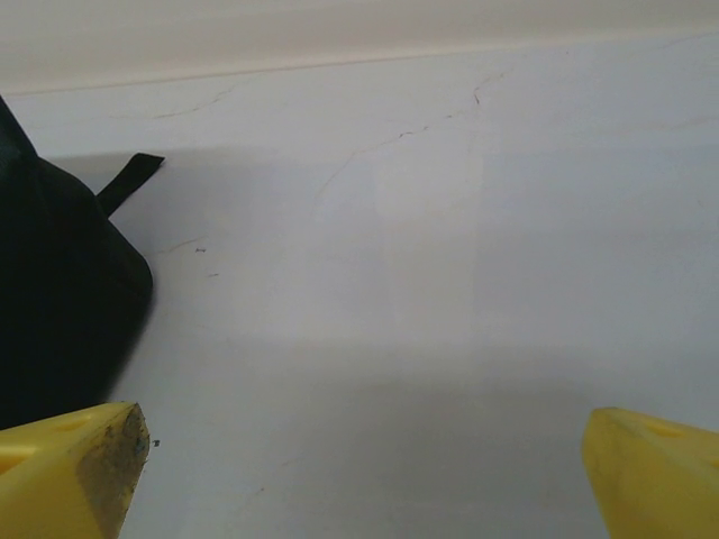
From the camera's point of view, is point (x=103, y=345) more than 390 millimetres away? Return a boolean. false
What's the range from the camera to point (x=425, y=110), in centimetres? 32.2 centimetres
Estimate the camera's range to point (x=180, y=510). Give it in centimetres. 16.2 centimetres
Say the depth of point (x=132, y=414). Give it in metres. 0.090 metres
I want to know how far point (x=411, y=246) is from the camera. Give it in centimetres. 23.4 centimetres
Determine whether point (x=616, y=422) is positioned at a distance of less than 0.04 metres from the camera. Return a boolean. false
